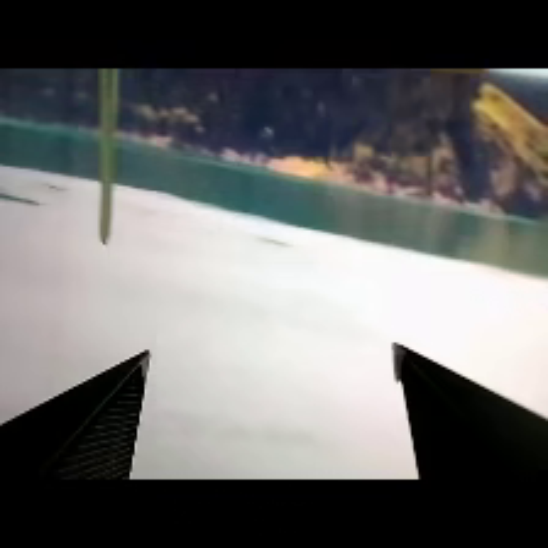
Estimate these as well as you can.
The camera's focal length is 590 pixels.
In the real scene, the spot at (307, 307) and the spot at (20, 363) are separated by 0.197 meters, point to point.
The distance between the camera and the spot at (20, 363) comes out to 0.393 meters.
Along the camera's viewing axis, the spot at (307, 307) is 0.345 meters out.
From where the picture was taken, the spot at (28, 192) is about 0.378 meters away.
